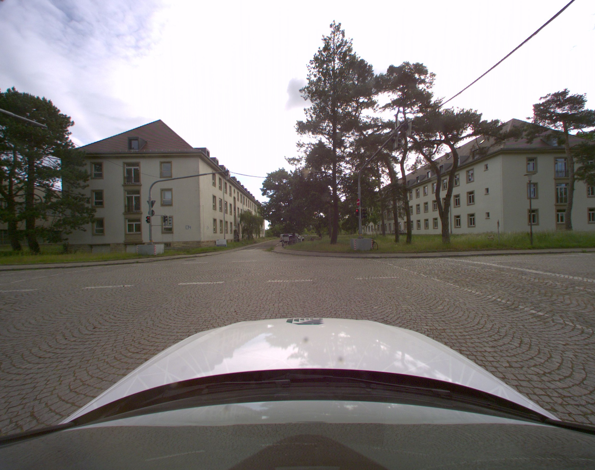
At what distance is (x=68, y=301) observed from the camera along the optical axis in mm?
5783

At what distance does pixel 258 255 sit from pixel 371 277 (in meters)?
11.0

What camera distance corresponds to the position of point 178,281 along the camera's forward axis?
25.7 feet

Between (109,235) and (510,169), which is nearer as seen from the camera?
(109,235)

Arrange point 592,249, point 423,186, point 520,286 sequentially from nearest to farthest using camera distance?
1. point 520,286
2. point 592,249
3. point 423,186

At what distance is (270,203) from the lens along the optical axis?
125 feet

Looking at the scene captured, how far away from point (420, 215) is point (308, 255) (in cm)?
4159

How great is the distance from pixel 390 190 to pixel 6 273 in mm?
24859

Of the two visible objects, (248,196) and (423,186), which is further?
(248,196)

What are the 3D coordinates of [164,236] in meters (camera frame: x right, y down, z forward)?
(-17.28, 0.37, 27.98)

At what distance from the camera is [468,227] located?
35884 mm

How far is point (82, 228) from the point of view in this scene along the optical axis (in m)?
27.6

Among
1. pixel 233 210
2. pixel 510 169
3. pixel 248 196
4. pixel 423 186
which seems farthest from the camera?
pixel 248 196

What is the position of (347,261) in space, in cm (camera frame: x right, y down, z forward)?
(254, 150, 1232)

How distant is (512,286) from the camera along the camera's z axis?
6.14m

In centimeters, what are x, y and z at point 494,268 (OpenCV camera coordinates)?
(769, 137, 888)

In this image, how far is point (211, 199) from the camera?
32.4 meters

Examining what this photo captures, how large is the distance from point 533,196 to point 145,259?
4562cm

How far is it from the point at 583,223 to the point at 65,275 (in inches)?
2082

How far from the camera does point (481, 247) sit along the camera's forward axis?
1627 centimetres

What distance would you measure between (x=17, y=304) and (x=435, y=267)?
1339 centimetres

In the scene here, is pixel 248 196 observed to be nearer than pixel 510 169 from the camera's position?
No

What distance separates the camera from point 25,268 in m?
13.5
